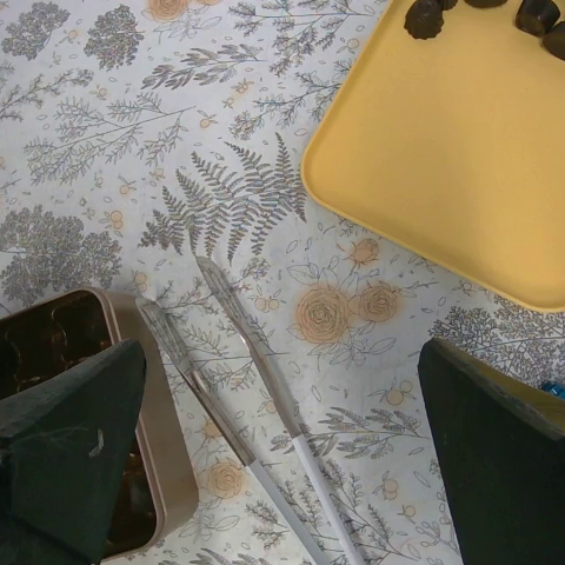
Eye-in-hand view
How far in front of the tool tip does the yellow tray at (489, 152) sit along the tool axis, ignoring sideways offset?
0.23 m forward.
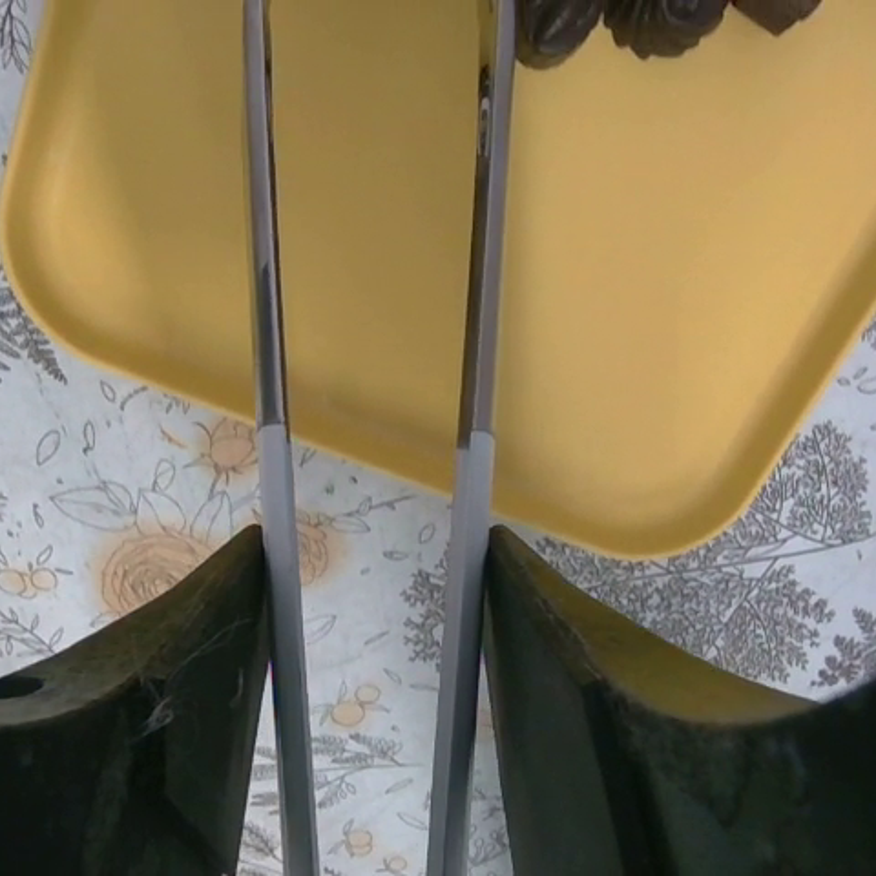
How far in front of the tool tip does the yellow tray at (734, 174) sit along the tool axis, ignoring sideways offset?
0.11 m forward.
